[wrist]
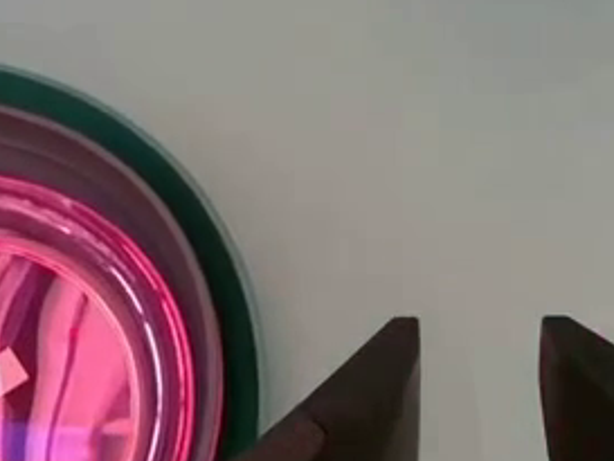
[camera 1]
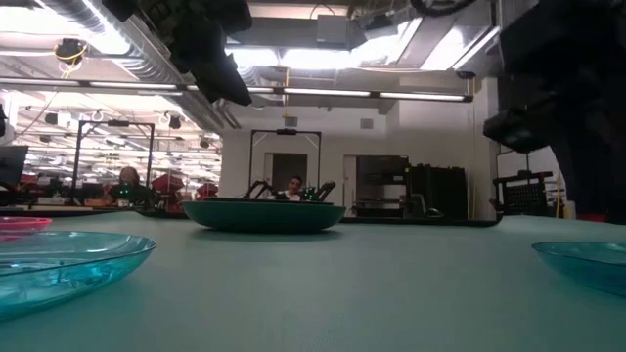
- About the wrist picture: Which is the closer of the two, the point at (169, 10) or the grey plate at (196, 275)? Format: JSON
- {"answer": "grey plate at (196, 275)"}
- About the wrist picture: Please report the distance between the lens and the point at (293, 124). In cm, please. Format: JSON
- {"answer_cm": 29.5}
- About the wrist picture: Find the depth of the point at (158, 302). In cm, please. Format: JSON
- {"answer_cm": 23.7}
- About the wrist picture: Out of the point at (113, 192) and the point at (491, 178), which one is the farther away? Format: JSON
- {"answer": "point at (491, 178)"}
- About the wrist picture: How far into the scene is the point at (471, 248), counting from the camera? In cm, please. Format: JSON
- {"answer_cm": 27.3}
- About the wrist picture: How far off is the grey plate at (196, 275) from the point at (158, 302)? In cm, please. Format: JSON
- {"answer_cm": 1.5}
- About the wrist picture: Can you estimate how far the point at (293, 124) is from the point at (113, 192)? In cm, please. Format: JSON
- {"answer_cm": 8.0}
